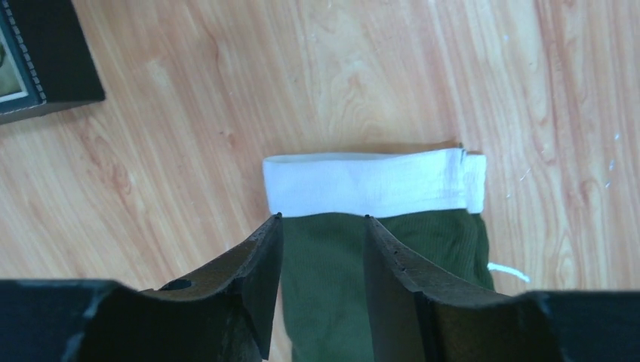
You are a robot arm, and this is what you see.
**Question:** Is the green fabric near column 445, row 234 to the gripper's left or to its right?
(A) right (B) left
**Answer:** A

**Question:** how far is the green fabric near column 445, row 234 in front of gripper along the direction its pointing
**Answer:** 22 mm

